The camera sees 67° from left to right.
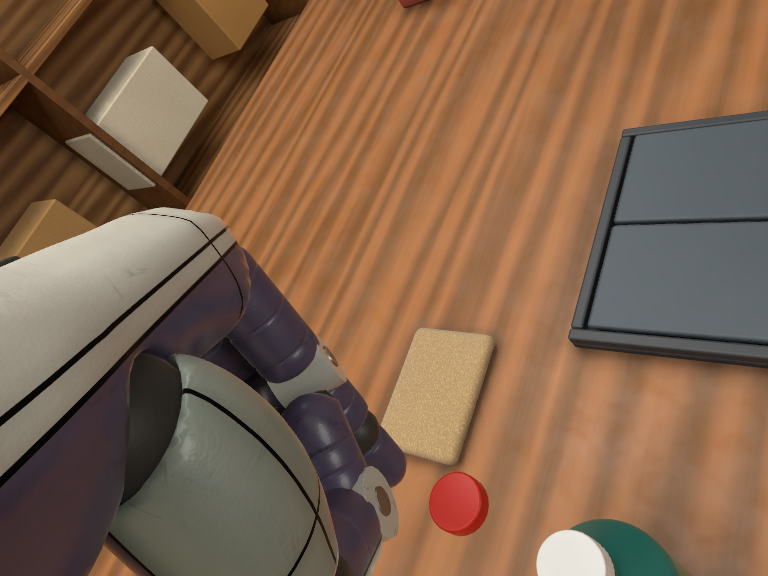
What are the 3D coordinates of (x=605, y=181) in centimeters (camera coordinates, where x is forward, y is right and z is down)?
(63.8, 24.6, -11.8)

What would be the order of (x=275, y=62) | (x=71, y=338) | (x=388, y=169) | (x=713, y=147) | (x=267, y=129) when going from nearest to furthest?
(x=71, y=338), (x=713, y=147), (x=388, y=169), (x=267, y=129), (x=275, y=62)

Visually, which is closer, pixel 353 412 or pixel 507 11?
pixel 353 412

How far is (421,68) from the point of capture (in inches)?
38.34

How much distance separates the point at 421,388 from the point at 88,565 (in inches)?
21.70

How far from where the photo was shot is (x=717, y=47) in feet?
2.130

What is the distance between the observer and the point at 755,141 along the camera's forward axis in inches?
21.09

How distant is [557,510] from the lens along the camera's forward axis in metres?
0.487

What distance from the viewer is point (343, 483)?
0.422ft

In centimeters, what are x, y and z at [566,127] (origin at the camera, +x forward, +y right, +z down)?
(71.4, 22.7, -19.9)

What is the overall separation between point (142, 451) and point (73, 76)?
194.2cm

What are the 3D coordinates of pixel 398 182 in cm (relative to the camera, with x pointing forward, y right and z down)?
(84.5, 2.1, -15.5)

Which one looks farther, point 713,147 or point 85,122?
point 85,122

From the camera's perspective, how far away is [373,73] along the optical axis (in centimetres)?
105.7

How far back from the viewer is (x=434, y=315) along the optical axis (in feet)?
2.211

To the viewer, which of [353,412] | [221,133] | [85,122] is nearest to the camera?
[353,412]

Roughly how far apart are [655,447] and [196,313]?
0.467 metres

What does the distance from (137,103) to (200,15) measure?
39.5 centimetres

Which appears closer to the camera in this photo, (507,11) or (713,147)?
(713,147)

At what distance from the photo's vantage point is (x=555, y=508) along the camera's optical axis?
488mm

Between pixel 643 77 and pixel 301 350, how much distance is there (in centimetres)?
69.2

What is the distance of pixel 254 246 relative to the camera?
97.2 centimetres

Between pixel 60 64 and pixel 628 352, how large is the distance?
1765 millimetres
